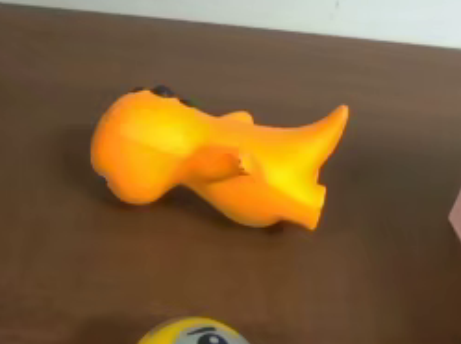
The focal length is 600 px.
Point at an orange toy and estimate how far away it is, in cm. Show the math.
Pixel: (247, 165)
Edge pixels: (93, 143), (320, 168)
Size in the image = √((320 - 93)² + (168 - 143)²) = 228 px
True size ≈ 13.0 cm
Depth = focal length × true size / size in the image = 600 × 13.0 / 228 = 34.2 cm
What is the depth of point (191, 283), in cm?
32.3
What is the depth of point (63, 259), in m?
0.33
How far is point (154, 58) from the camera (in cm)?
54.2
